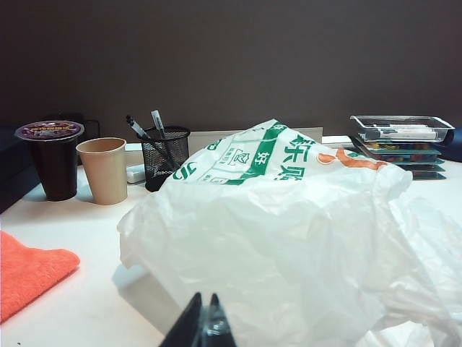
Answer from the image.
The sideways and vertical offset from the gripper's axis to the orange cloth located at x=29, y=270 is 0.218 m left and 0.185 m down.
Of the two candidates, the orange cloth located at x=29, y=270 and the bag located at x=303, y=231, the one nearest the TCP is the bag.
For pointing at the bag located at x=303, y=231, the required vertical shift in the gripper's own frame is down.
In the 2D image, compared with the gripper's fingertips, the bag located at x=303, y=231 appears higher.
